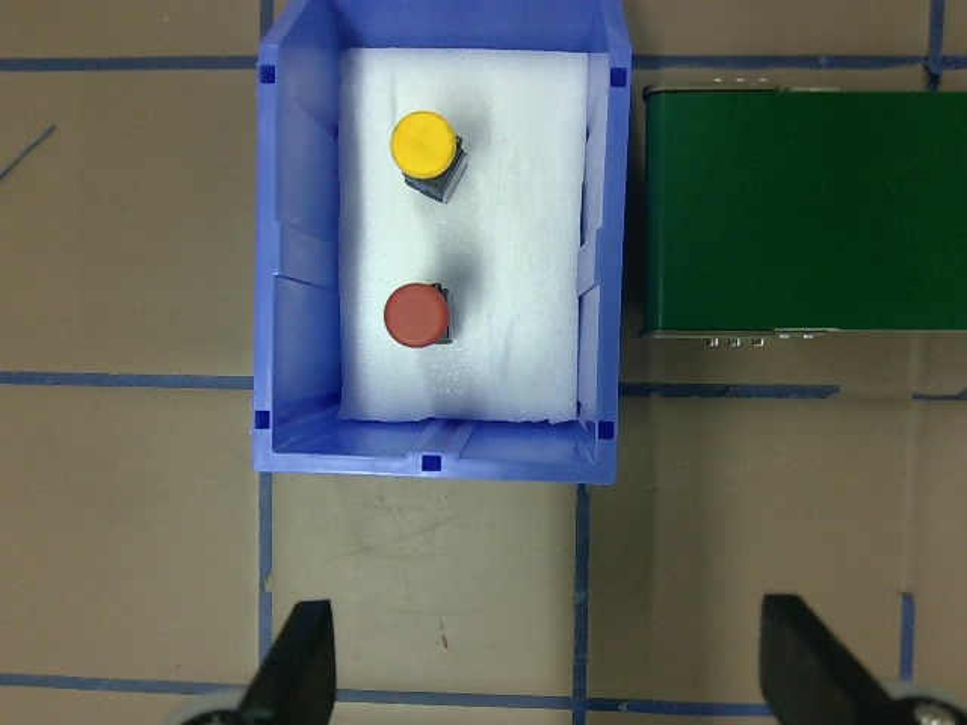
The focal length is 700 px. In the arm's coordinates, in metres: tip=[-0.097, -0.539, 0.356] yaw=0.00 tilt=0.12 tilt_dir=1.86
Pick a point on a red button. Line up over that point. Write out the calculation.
Red button: at (417, 313)
Spot straight below the gripper: (529, 472)
Offset right in the image: about -0.064 m
Offset up in the image: about 0.090 m
Image right, in the arm's axes = (cos(yaw), sin(yaw)) = (cos(0.00), sin(0.00)) = (1.000, 0.000)
Image up, in the arm's axes = (-sin(yaw), cos(yaw)) = (0.000, 1.000)
Move = offset right * image right + offset up * image up = -0.064 * (1.000, 0.000) + 0.090 * (0.000, 1.000) = (-0.064, 0.090) m
New position = tip + move = (-0.097, -0.539) + (-0.064, 0.090) = (-0.161, -0.449) m
Distance to move = sqrt((-0.064)^2 + 0.090^2) = 0.110 m
Lined up before moving (within 0.02 m)? 0.110 >= 0.02, so no
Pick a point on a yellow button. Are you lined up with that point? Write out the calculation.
Yellow button: at (425, 139)
Spot straight below the gripper: (529, 472)
Offset right in the image: about -0.057 m
Offset up in the image: about 0.191 m
Image right, in the arm's axes = (cos(yaw), sin(yaw)) = (cos(0.00), sin(0.00)) = (1.000, 0.000)
Image up, in the arm's axes = (-sin(yaw), cos(yaw)) = (0.000, 1.000)
Move = offset right * image right + offset up * image up = -0.057 * (1.000, 0.000) + 0.191 * (0.000, 1.000) = (-0.057, 0.191) m
New position = tip + move = (-0.097, -0.539) + (-0.057, 0.191) = (-0.154, -0.348) m
Distance to move = sqrt((-0.057)^2 + 0.191^2) = 0.199 m
Lined up (within 0.02 m)? 0.199 >= 0.02, so no
